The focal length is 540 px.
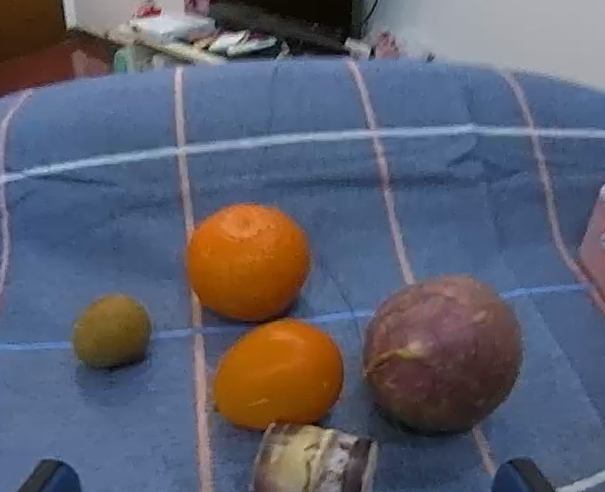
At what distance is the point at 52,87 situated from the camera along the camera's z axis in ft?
0.849

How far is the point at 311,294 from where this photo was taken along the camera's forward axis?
0.219 metres

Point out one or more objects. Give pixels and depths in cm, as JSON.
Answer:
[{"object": "smaller orange", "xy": [278, 372], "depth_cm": 15.4}, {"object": "big purple-brown round fruit", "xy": [442, 351], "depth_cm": 14.2}, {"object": "small greenish-brown kiwi-like fruit", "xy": [112, 330], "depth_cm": 17.7}]

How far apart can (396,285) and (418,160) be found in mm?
65

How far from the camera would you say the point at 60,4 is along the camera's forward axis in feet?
11.908

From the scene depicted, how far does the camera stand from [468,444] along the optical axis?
6.35 inches

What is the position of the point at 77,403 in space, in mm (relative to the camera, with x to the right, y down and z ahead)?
(-78, 53, 170)

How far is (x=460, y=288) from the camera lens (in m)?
0.153

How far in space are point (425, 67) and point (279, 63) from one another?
0.254 ft

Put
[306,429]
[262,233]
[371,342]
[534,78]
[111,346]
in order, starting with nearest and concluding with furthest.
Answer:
[306,429] < [371,342] < [111,346] < [262,233] < [534,78]

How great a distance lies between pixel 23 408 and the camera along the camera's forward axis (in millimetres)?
165

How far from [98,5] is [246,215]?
3.708m

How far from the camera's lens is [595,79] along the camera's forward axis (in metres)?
1.076

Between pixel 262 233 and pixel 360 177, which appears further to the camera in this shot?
pixel 360 177

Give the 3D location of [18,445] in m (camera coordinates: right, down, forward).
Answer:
(-0.095, 0.064, 0.152)

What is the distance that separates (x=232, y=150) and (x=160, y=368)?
10.6 cm

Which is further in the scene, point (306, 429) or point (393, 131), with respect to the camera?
point (393, 131)

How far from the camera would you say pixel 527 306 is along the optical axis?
0.711ft
